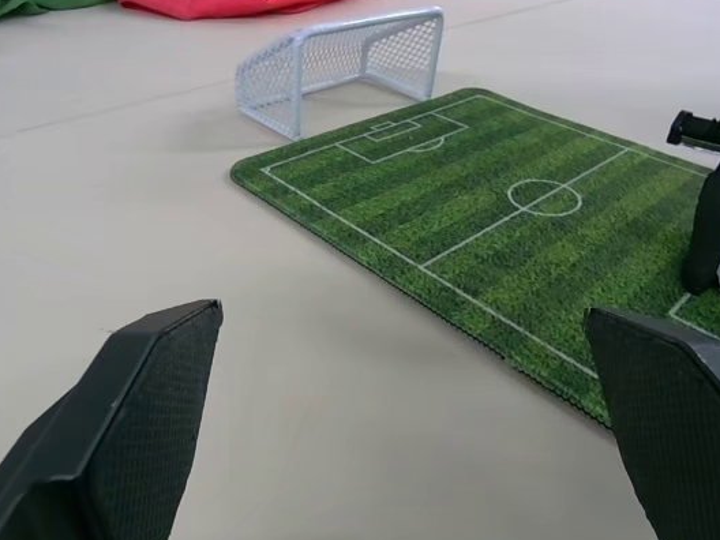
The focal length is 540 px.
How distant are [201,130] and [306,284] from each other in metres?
0.153

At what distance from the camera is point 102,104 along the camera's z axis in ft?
1.092

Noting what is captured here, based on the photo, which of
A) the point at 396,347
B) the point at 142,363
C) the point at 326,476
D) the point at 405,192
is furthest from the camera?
the point at 405,192

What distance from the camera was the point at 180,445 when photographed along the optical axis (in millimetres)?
80

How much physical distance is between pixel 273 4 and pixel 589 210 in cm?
38.7

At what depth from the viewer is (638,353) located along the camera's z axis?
8.3 cm

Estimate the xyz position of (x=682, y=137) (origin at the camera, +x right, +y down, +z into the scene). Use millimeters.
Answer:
(134, -55, 222)

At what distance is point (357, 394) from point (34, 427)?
0.101m

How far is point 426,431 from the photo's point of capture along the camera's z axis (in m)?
0.143

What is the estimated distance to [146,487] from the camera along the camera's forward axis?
68 millimetres

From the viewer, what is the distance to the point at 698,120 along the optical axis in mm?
218

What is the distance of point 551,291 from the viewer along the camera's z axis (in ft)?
0.627

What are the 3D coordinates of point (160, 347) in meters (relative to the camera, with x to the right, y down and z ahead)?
(-0.027, 0.011, 0.073)

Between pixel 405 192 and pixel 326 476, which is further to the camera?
pixel 405 192

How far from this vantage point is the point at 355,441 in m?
0.140

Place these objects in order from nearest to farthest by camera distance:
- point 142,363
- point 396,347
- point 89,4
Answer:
1. point 142,363
2. point 396,347
3. point 89,4

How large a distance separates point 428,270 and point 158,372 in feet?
0.456

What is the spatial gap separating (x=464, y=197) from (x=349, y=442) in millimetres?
142

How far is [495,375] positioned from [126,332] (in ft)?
0.373

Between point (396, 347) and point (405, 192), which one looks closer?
point (396, 347)

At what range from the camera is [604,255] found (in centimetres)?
21.0

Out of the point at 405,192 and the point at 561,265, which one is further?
the point at 405,192

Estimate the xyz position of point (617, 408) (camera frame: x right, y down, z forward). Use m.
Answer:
(0.044, 0.023, 0.089)
